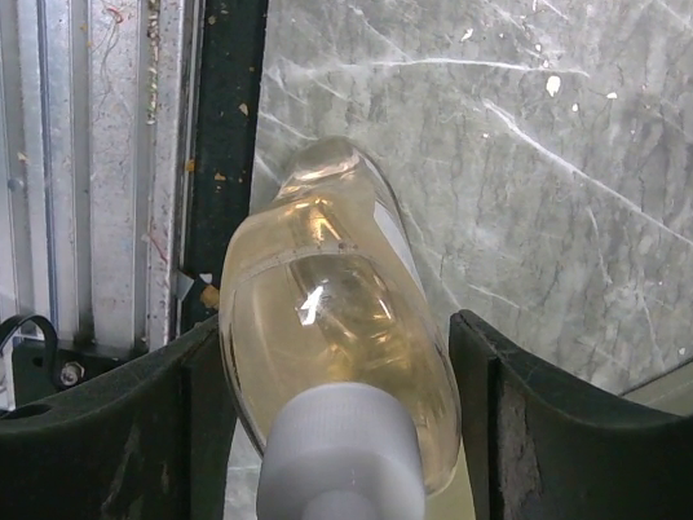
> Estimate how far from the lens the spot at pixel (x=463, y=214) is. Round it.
It's roughly 10 in from the lens.
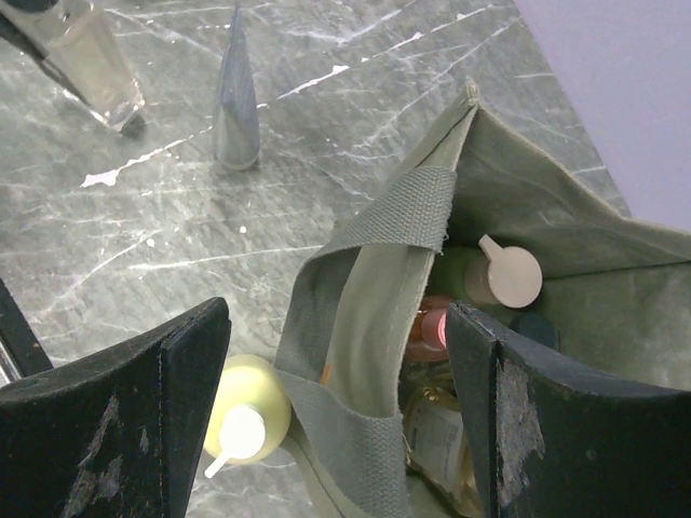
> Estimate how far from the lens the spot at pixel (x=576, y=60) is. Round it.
It's roughly 22 in from the lens.
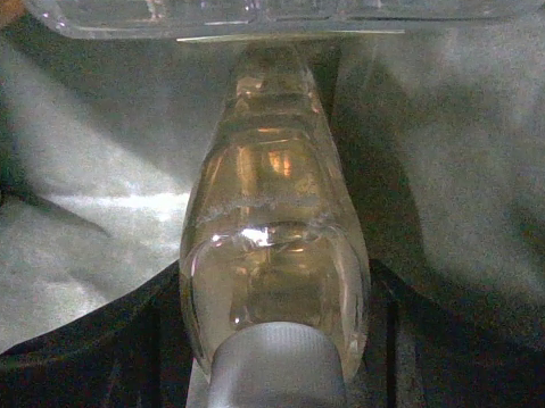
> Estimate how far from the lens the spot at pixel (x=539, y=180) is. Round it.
It's roughly 3 in from the lens.
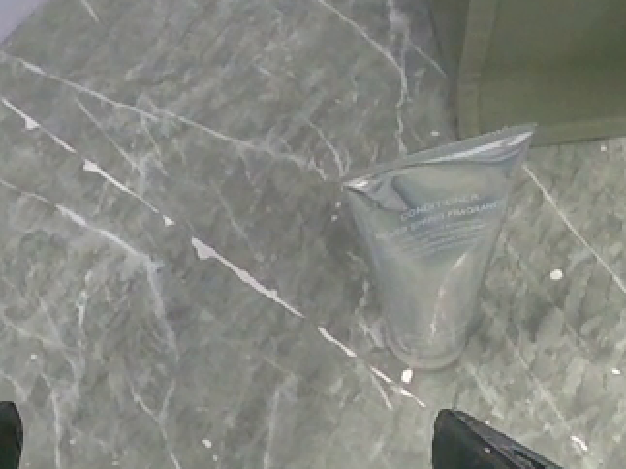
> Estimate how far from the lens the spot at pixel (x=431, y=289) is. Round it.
It's roughly 15 in from the lens.
